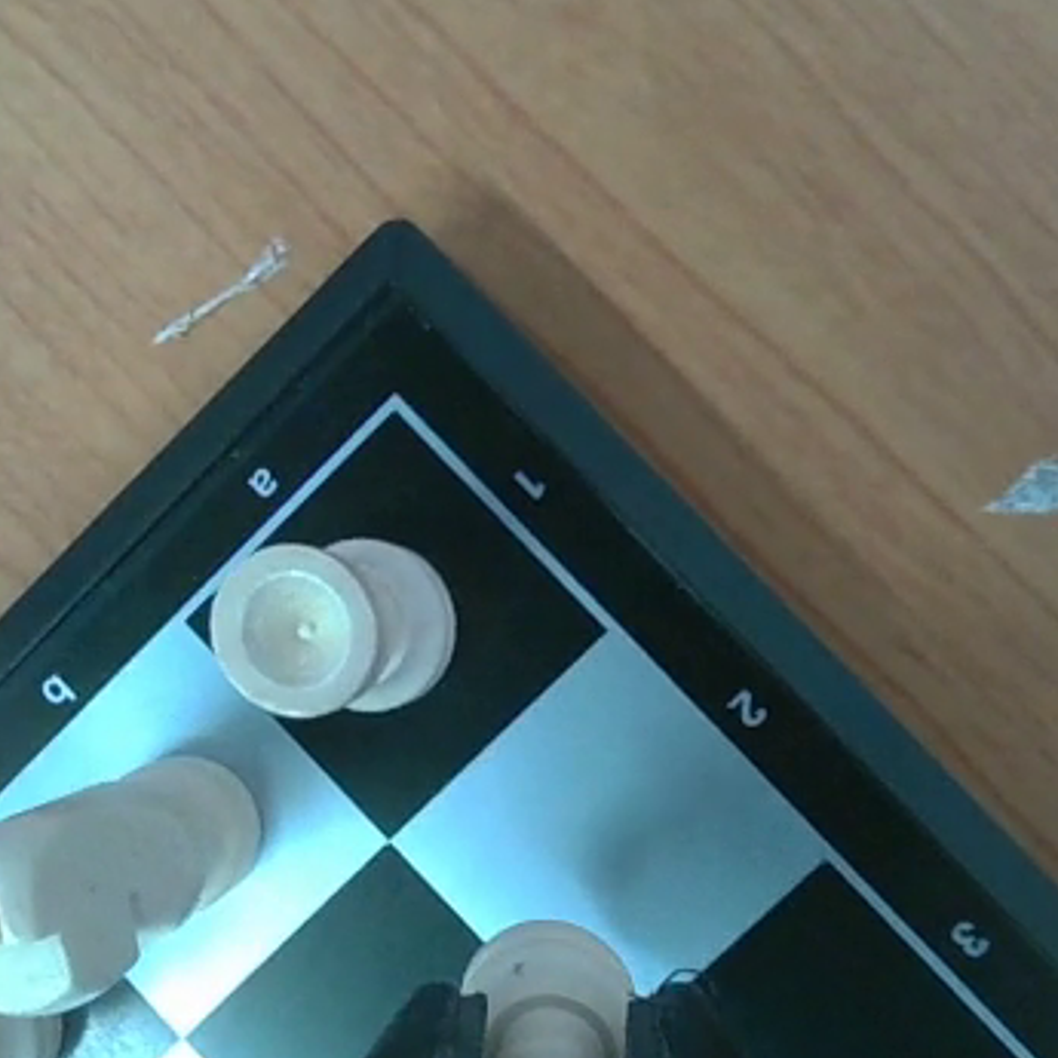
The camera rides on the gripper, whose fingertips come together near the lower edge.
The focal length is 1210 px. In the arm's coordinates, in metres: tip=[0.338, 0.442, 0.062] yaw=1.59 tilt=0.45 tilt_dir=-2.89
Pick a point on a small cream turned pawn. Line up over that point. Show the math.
Small cream turned pawn: pixel (553, 979)
Where the gripper would land: (563, 1049)
Offset right in the picture ≈ -0.001 m
Offset up in the picture ≈ 0.005 m
Picture right, in the arm's axes = (cos(yaw), sin(yaw)) = (cos(1.59), sin(1.59)) = (-0.019, 1.000)
Picture up, in the arm's axes = (-sin(yaw), cos(yaw)) = (-1.000, -0.019)
Move = offset right × picture right + offset up × picture up = -0.001 × (-0.019, 1.000) + 0.005 × (-1.000, -0.019) = (-0.005, -0.001) m
Target = tip + move = (0.338, 0.442) + (-0.005, -0.001) = (0.333, 0.441) m
Length of the move = √((-0.005)² + (-0.001)²) = 0.005 m
Lined up before moving (within 0.02 m)? 0.005 < 0.02, so yes
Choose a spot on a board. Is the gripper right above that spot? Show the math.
Board: pixel (642, 762)
Where the gripper would land: (563, 1049)
Offset right in the picture ≈ 0.004 m
Offset up in the picture ≈ 0.020 m
Picture right, in the arm's axes = (cos(yaw), sin(yaw)) = (cos(1.59), sin(1.59)) = (-0.019, 1.000)
Picture up, in the arm's axes = (-sin(yaw), cos(yaw)) = (-1.000, -0.019)
Move = offset right × picture right + offset up × picture up = 0.004 × (-0.019, 1.000) + 0.020 × (-1.000, -0.019) = (-0.020, 0.004) m
Target = tip + move = (0.338, 0.442) + (-0.020, 0.004) = (0.318, 0.446) m
Length of the move = √((-0.020)² + 0.004²) = 0.02040 m
Lined up (within 0.02 m)? 0.02040 ≥ 0.02, so no
